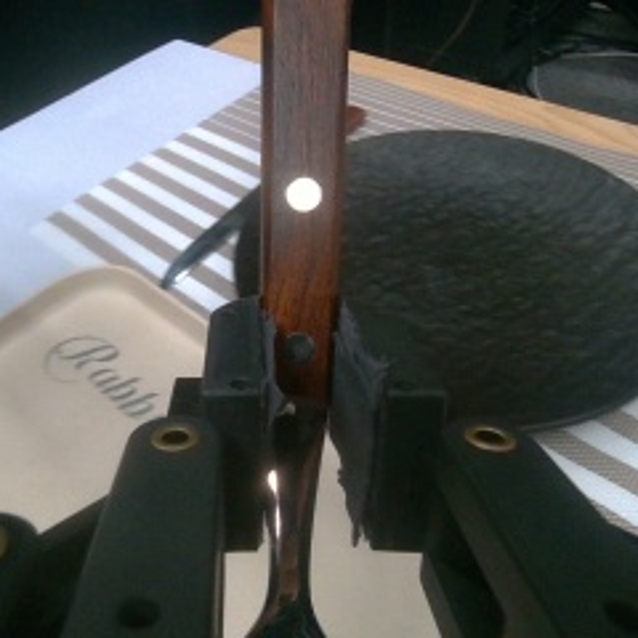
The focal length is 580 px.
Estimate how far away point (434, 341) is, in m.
0.259
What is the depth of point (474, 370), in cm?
24.3
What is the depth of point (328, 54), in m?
0.083
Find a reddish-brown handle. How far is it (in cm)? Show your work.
Location: (307, 150)
Opposite edges: (264, 201), (341, 202)
Size in pixels = √((341 - 264)² + (202 - 201)²) = 77 px
Physical size ≈ 1.1 cm
Depth = focal length · physical size / size in pixels = 580 · 1.1 / 77 = 8.3 cm
